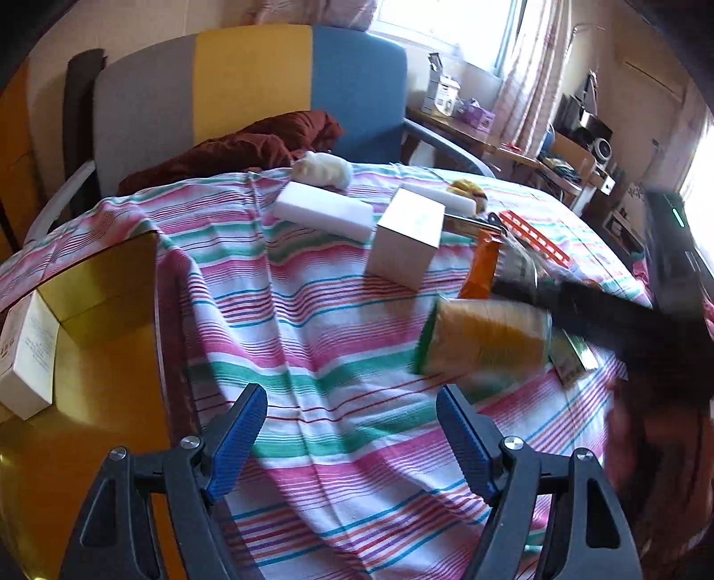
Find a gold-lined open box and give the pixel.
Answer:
[102,308]

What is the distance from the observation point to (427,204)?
9.99 inches

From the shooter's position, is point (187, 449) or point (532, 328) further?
point (532, 328)

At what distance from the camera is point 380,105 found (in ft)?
2.526

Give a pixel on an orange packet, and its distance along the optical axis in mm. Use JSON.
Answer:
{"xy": [482, 263], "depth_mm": 205}

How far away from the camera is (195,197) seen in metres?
0.289

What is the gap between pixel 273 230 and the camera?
27.1 cm

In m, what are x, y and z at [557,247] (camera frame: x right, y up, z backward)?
(0.327, 0.103, -0.338)

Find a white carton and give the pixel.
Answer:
(26, 352)

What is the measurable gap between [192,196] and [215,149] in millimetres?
276

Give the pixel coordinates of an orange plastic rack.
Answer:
(540,241)

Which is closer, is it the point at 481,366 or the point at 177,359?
the point at 177,359

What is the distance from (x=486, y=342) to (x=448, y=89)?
132.5cm

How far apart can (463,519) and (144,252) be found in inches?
11.41

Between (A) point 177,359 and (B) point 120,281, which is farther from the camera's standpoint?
(B) point 120,281

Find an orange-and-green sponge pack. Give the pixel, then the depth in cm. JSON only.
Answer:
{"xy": [486, 343], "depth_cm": 17.3}

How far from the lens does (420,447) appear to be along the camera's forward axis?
0.490 ft

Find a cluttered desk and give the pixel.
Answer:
(513,142)

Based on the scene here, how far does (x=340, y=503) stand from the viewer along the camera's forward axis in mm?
117

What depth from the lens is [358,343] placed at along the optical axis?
19.4cm

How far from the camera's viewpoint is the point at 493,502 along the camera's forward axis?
5.7 cm

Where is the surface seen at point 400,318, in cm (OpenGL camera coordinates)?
(3.9, -0.5, -21.4)

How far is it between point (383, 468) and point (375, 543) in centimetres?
4.6
